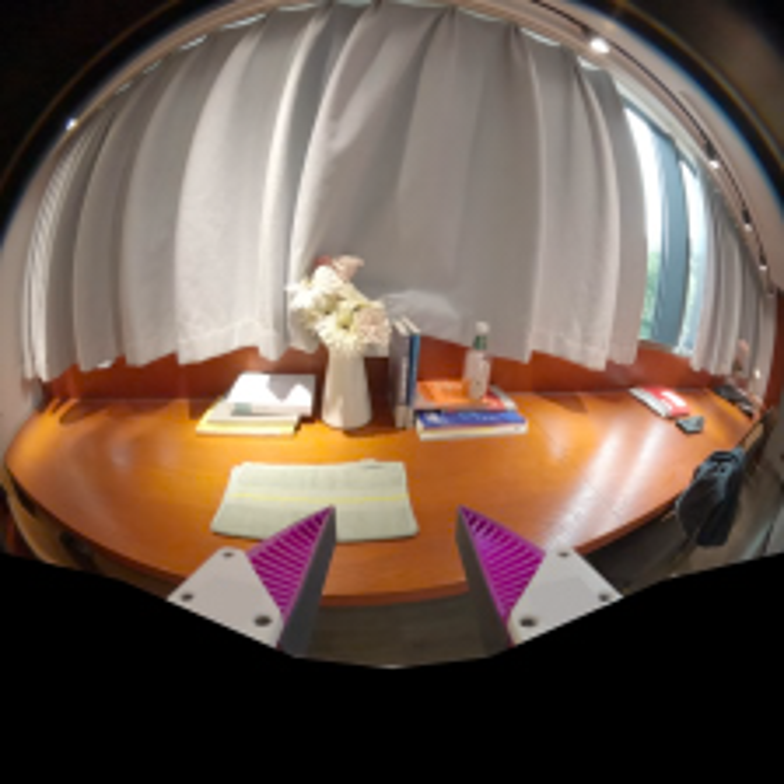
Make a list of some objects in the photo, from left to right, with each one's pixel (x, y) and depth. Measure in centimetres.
- book: [218, 418], 69.8 cm
- book: [253, 390], 74.6 cm
- white flower bouquet: [323, 302], 59.7 cm
- white vase: [344, 397], 72.1 cm
- book: [400, 337], 68.1 cm
- book: [428, 393], 82.8 cm
- book: [435, 425], 73.5 cm
- clear spray bottle: [477, 362], 75.2 cm

